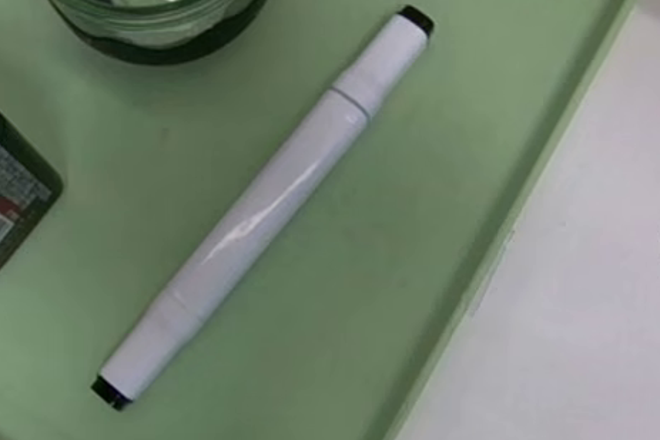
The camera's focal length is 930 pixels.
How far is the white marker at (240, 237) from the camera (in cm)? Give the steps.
True size ≈ 15.3 cm
Opposite edges: (105, 401), (424, 15)
Size in pixels = sqrt((424 - 105)^2 + (401 - 15)^2) = 501 px
Depth = focal length * true size / size in pixels = 930 * 15.3 / 501 = 28.4 cm
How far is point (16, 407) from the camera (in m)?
0.287
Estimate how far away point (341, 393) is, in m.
0.281
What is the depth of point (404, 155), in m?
0.293
